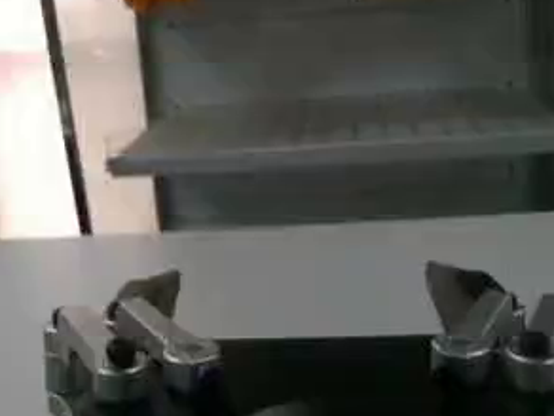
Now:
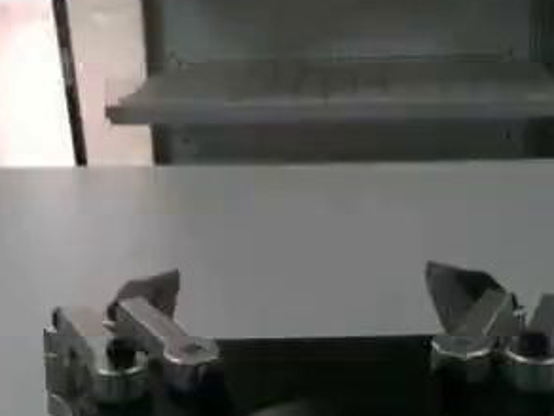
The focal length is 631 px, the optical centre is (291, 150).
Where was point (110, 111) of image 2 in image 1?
[112, 162]
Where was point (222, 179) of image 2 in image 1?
[226, 245]
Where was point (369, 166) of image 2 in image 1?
[373, 225]
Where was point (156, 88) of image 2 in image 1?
[157, 136]
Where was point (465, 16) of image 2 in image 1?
[462, 51]
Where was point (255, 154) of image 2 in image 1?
[258, 197]
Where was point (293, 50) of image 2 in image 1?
[292, 91]
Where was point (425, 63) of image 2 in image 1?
[425, 100]
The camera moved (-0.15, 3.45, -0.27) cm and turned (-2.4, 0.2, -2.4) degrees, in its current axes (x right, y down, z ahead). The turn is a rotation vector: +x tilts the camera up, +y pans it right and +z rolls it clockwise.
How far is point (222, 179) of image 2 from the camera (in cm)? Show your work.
Match in image 1: (226, 245)
Lens distortion: small
Corrected for the turn = (226, 245) rotated by (2.4, -0.2, 2.4) degrees = (221, 215)
Parallax in y = 215 - 179 = 36 px
Pixels from centre = 215 - 150 = 65 px
Depth = (focal length * move down - pixels from centre * move ahead) / parallax = (631 * 3.45 - 65 * (-0.27)) / 36 = (2176.95 - (-17.55)) / 36 = 2194.5 / 36 = 61.0 cm
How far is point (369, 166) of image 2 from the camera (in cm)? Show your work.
Match in image 1: (373, 225)
Lens distortion: small
Corrected for the turn = (373, 225) rotated by (2.4, -0.2, 2.4) degrees = (368, 202)
Parallax in y = 202 - 166 = 36 px
Pixels from centre = 202 - 150 = 52 px
Depth = (focal length * move down - pixels from centre * move ahead) / parallax = (631 * 3.45 - 52 * (-0.27)) / 36 = (2176.95 - (-14.04)) / 36 = 2190.99 / 36 = 60.9 cm
